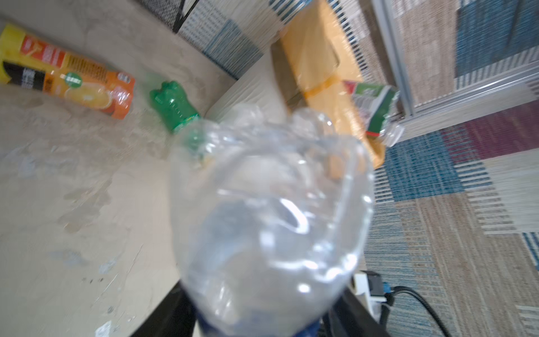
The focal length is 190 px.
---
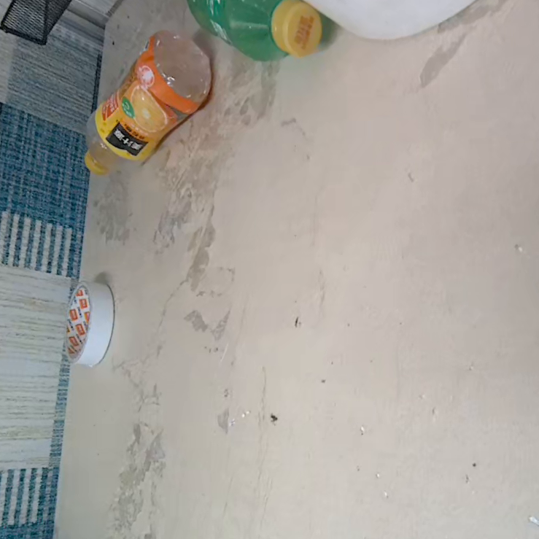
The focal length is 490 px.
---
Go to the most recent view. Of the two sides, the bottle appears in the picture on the left.
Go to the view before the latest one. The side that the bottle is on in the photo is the left.
